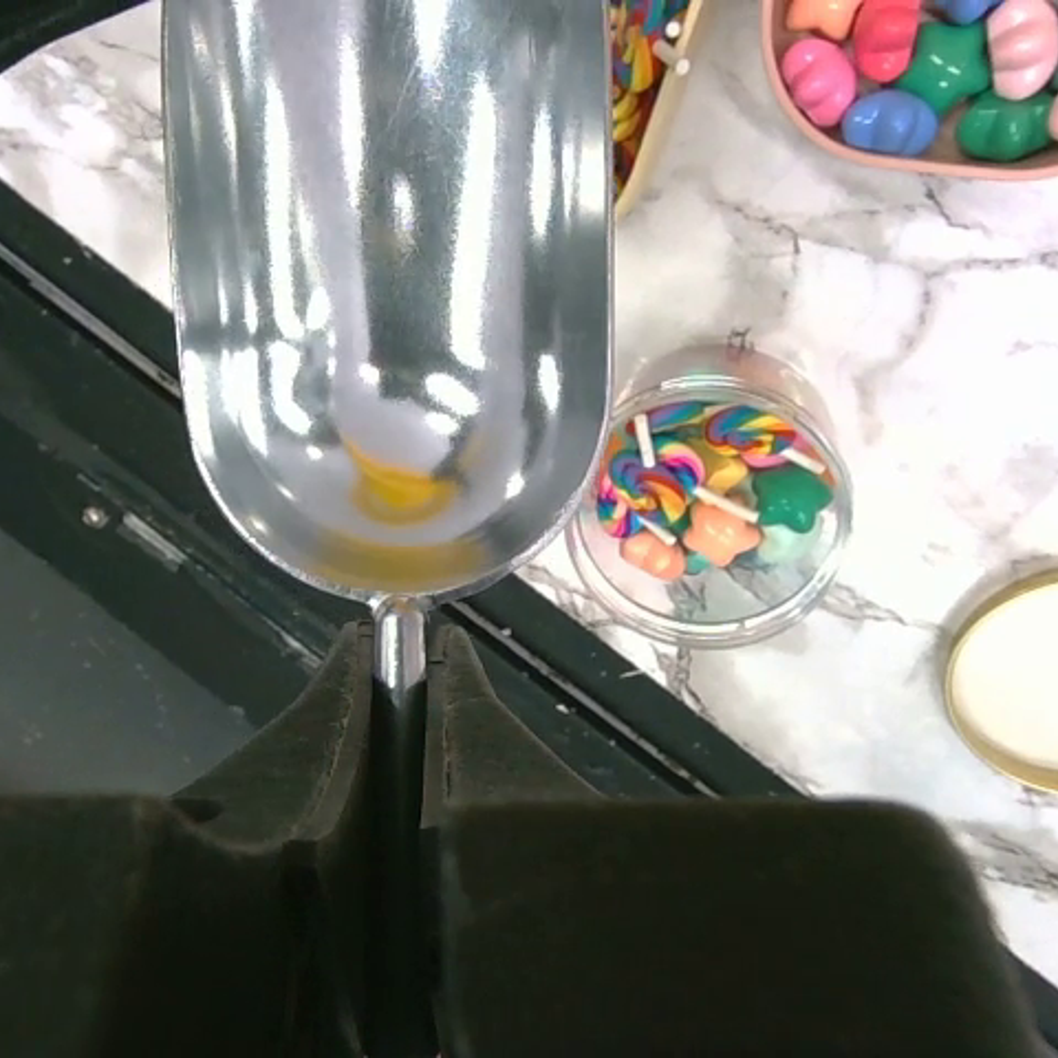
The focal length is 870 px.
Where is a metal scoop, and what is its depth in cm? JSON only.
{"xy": [389, 197], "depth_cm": 12.7}
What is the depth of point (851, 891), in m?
0.03
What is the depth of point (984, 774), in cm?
31.9
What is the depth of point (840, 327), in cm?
27.6
